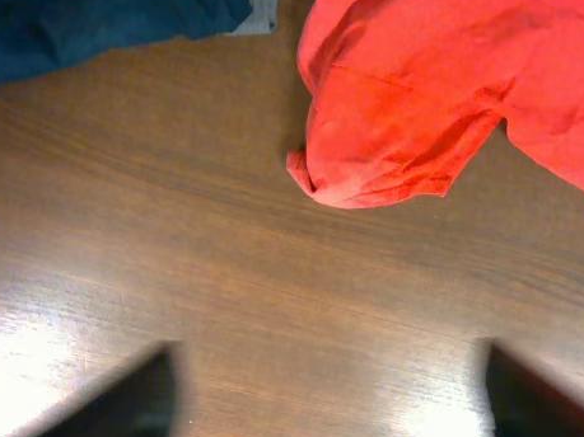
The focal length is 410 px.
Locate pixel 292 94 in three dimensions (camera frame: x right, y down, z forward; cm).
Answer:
(0.1, -11.1, 37.3)

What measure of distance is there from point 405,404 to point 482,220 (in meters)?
0.20

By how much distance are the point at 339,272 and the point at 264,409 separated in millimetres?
158

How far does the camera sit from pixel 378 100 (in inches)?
13.65

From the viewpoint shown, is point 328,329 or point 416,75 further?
point 328,329

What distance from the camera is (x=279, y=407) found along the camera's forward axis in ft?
1.36

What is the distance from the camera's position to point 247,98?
1.233 feet

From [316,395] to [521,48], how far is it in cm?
37.8

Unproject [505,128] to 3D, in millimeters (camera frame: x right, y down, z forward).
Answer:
(199, -84, 365)

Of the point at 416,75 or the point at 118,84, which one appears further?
the point at 118,84

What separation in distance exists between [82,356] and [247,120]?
0.911 ft

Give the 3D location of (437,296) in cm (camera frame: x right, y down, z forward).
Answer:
(14.1, 7.6, 38.9)

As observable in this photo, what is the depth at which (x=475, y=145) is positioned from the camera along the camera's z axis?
35.7cm

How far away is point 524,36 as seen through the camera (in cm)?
34.4

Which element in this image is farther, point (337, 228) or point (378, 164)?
point (337, 228)

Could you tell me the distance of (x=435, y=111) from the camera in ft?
1.15

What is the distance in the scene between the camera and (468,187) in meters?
0.37

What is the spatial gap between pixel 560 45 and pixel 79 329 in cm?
52.0

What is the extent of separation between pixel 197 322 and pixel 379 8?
1.070ft

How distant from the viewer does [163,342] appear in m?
0.41

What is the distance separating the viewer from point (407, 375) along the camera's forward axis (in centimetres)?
40.2
